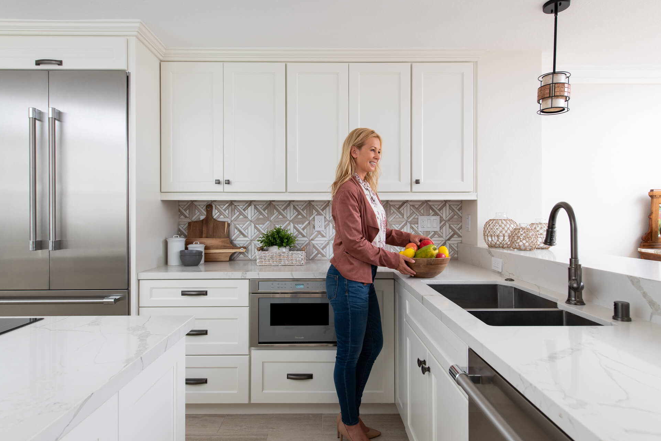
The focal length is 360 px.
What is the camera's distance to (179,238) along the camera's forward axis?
252 centimetres

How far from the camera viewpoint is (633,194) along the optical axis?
9.85 feet

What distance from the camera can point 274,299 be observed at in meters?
2.19

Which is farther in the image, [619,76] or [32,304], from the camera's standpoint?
[619,76]

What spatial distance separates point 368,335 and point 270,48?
1942 mm

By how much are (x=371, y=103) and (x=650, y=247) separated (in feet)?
8.52

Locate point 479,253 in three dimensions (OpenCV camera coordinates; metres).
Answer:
(0.99, 0.22, 2.39)

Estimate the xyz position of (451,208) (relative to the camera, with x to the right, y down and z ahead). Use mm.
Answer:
(946, -93, 2811)

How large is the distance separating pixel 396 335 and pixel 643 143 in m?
2.73

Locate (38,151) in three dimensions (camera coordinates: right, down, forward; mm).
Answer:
(-1669, -393, 2042)

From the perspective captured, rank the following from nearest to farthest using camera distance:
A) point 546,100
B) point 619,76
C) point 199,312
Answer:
point 546,100 < point 199,312 < point 619,76

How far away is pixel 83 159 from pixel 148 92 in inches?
22.5

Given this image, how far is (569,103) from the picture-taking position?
118 inches

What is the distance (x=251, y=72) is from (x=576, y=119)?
264 centimetres

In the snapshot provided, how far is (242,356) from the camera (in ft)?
7.17

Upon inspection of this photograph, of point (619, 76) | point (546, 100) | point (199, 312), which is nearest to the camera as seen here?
point (546, 100)

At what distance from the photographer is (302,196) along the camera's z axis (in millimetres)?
2483

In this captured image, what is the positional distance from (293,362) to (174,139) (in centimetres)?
167

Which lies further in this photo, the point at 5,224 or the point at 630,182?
the point at 630,182

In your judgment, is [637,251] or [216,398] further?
[637,251]

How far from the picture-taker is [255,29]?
2.17m

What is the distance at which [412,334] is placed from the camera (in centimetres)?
179

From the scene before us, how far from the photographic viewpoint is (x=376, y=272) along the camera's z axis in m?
1.96
